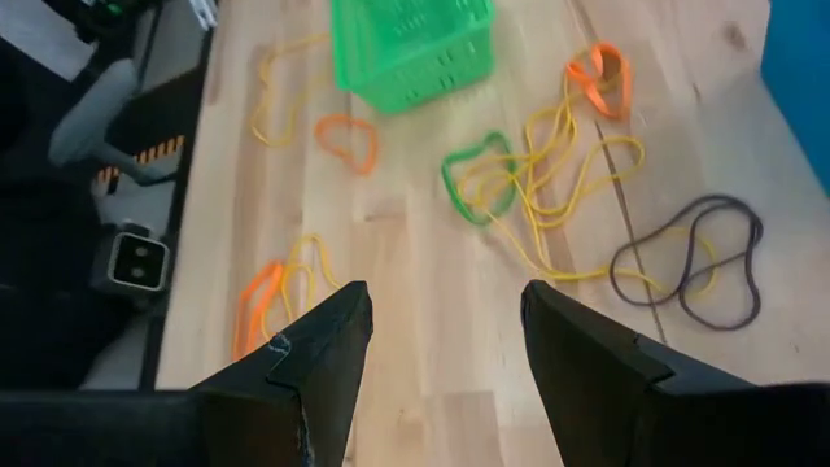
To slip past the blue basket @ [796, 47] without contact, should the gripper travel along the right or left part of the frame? left
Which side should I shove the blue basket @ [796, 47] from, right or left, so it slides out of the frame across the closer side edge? left
